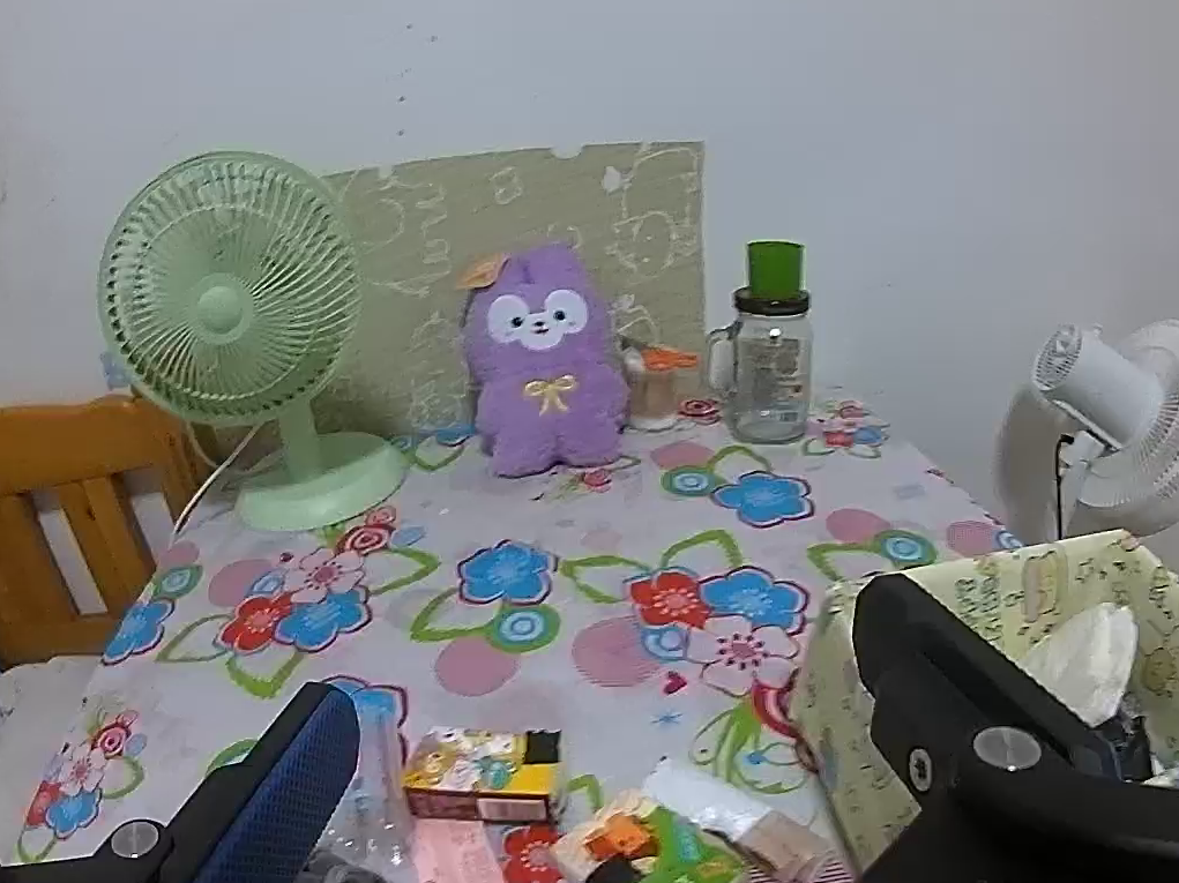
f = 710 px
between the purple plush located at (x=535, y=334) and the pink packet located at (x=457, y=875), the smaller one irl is the pink packet.
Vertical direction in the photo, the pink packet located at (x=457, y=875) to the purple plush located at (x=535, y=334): up.
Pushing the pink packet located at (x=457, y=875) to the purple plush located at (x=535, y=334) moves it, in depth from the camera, farther
